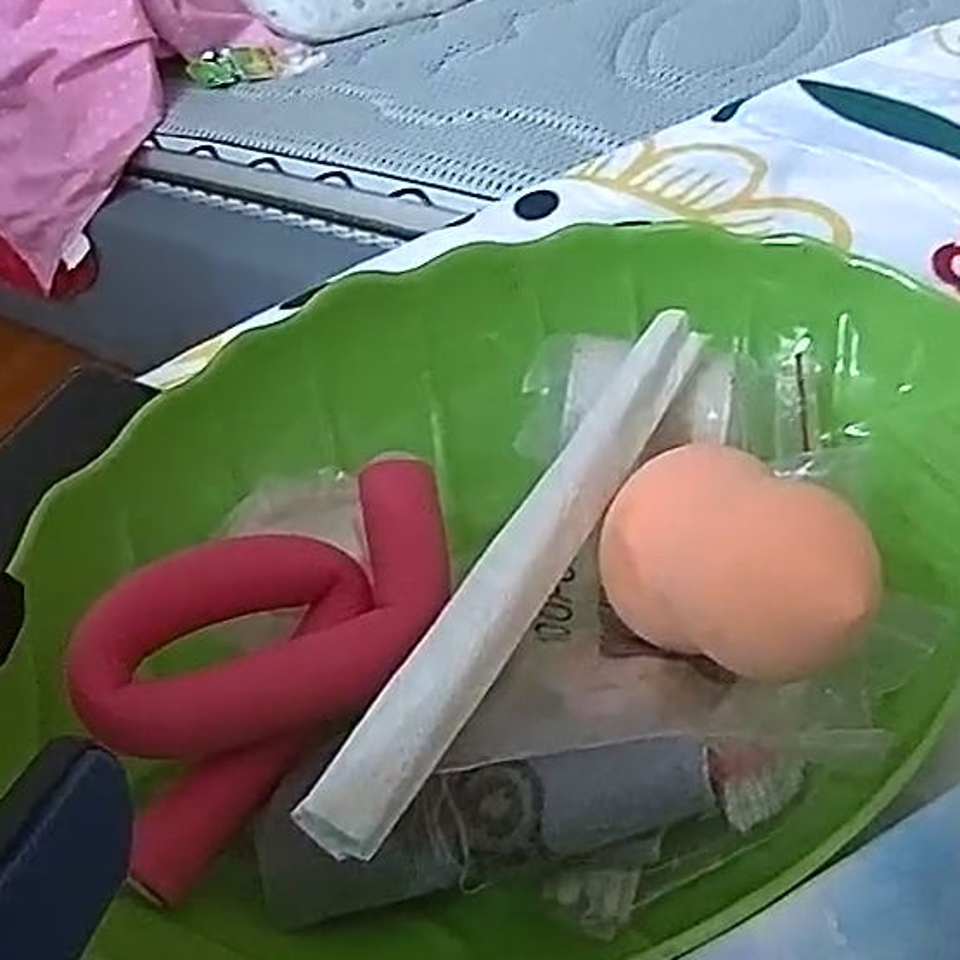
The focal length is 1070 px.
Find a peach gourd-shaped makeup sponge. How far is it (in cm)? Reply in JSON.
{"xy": [725, 563], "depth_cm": 16.9}
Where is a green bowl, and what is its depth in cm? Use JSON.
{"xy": [398, 360], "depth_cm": 26.0}
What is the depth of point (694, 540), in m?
0.175
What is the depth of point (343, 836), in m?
0.143
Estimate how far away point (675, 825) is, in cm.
16.7
